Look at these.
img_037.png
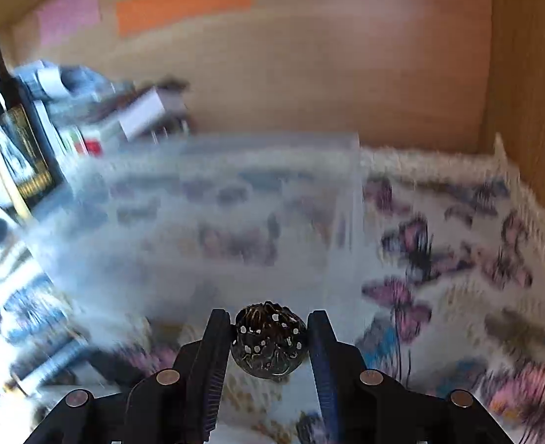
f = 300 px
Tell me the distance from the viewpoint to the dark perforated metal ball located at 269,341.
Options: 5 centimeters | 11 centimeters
11 centimeters

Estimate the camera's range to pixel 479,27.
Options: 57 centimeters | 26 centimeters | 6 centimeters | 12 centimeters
26 centimeters

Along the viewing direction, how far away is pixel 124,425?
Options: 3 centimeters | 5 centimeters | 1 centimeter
5 centimeters

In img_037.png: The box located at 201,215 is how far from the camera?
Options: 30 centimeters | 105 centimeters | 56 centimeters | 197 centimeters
30 centimeters

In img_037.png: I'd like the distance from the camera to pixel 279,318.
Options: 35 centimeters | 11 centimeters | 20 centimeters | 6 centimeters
11 centimeters

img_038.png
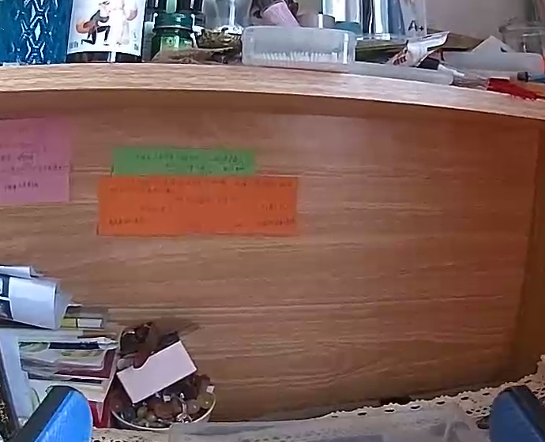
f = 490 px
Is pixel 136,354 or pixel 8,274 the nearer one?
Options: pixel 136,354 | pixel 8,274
pixel 8,274

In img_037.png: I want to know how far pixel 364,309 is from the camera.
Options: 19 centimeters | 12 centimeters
19 centimeters

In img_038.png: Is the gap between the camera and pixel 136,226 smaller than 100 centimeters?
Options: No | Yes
Yes

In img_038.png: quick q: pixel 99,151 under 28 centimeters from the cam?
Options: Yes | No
No

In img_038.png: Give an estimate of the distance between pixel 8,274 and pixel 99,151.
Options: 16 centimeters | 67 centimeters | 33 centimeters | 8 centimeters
16 centimeters

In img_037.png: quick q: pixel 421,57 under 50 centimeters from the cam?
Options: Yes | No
Yes

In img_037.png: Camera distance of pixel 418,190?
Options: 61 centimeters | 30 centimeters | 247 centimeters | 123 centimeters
30 centimeters

